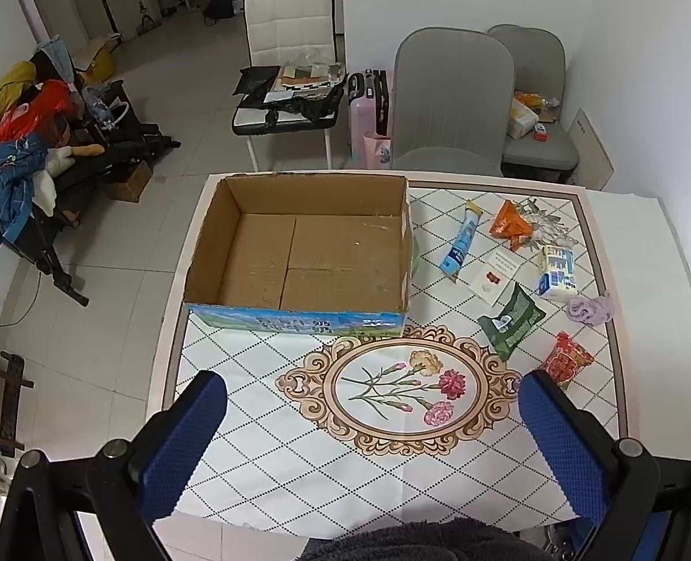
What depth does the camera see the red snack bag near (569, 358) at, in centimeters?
50 cm
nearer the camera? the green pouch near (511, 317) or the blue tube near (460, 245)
The green pouch
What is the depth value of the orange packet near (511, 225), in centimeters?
61 cm
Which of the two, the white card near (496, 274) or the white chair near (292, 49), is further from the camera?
The white chair
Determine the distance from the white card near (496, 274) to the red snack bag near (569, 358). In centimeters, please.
20 cm
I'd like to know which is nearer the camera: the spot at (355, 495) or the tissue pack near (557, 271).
The spot at (355, 495)
